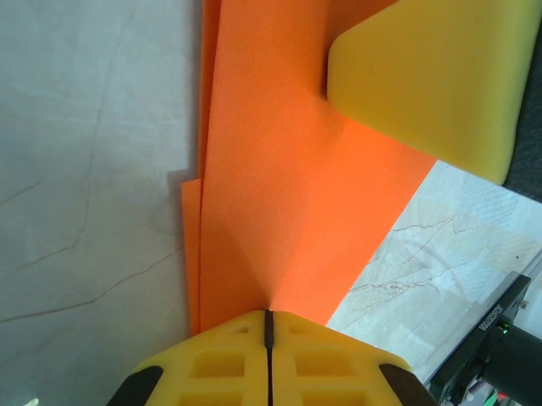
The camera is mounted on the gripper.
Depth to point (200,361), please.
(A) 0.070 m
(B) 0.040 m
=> A
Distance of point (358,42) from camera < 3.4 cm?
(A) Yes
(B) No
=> B
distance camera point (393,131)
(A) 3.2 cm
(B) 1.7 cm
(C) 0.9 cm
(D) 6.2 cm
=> D
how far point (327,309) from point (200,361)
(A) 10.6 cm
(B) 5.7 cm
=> B
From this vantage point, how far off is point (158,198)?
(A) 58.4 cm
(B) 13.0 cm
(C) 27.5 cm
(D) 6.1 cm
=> D
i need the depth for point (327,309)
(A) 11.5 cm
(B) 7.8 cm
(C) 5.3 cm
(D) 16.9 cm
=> A
